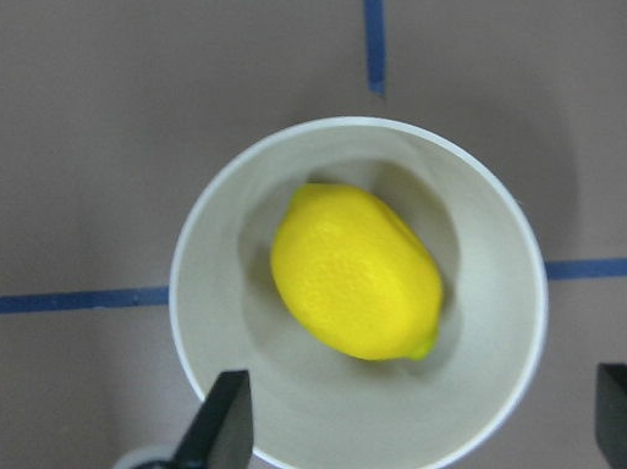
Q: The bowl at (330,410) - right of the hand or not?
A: No
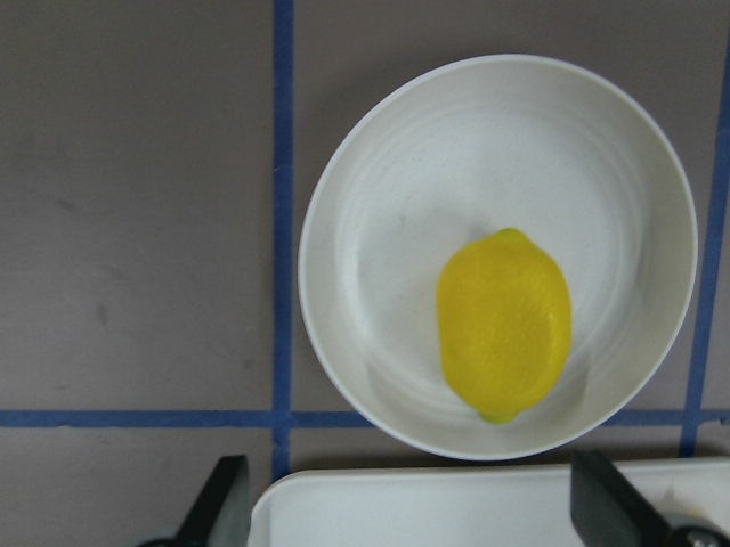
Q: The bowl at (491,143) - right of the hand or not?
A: Yes
